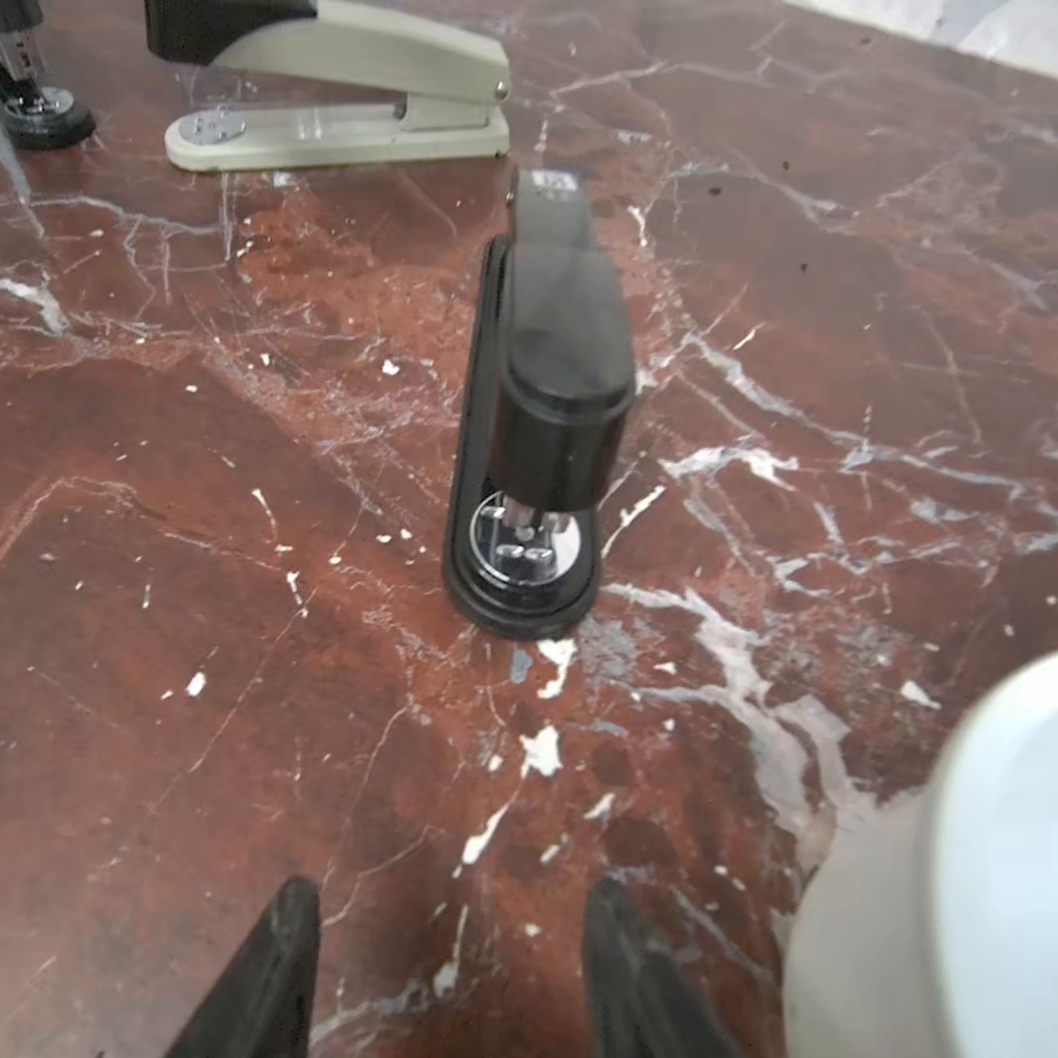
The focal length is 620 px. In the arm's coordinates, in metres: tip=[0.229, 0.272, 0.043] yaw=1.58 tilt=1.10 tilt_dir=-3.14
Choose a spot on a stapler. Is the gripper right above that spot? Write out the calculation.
Stapler: pixel (316, 39)
Where the gripper would land: (433, 938)
Offset right in the image ≈ -0.048 m
Offset up in the image ≈ 0.287 m
Image right, in the arm's axes = (cos(yaw), sin(yaw)) = (cos(1.58), sin(1.58)) = (-0.009, 1.000)
Image up, in the arm's axes = (-sin(yaw), cos(yaw)) = (-1.000, -0.009)
Move = offset right * image right + offset up * image up = -0.048 * (-0.009, 1.000) + 0.287 * (-1.000, -0.009) = (-0.287, -0.051) m
Goal = tip + move = (0.229, 0.272) + (-0.287, -0.051) = (-0.058, 0.221) m
Distance to move = sqrt((-0.287)^2 + (-0.051)^2) = 0.291 m
Lined up (within 0.02 m)? 0.291 >= 0.02, so no
